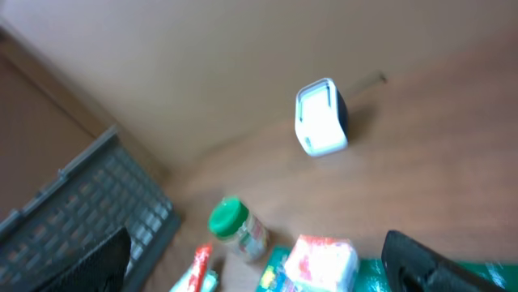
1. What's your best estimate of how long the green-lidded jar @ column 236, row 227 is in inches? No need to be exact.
4 inches
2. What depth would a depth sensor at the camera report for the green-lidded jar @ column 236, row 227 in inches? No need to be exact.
15 inches
